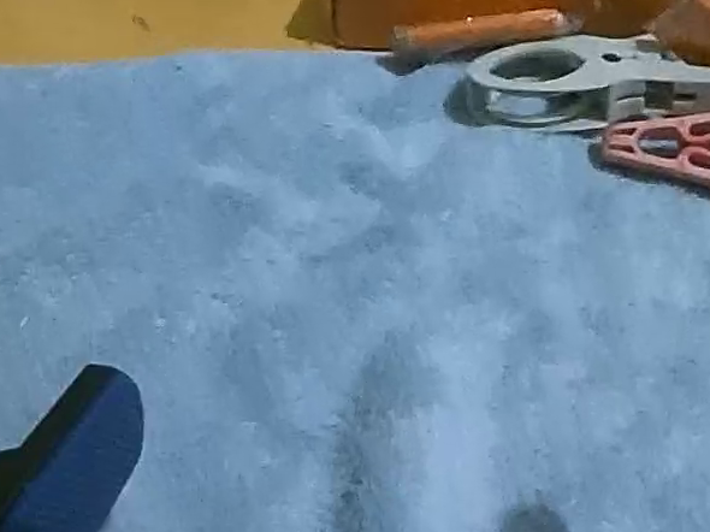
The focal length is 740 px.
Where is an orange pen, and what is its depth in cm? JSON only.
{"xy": [481, 31], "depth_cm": 27.2}
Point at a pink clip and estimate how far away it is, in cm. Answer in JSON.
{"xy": [680, 149], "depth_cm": 25.0}
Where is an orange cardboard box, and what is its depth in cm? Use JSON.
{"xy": [584, 4], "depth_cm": 27.6}
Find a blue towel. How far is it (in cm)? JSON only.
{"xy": [325, 312], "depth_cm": 19.7}
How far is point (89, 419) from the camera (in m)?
0.089
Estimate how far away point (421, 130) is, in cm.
26.3
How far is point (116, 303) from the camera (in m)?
0.189
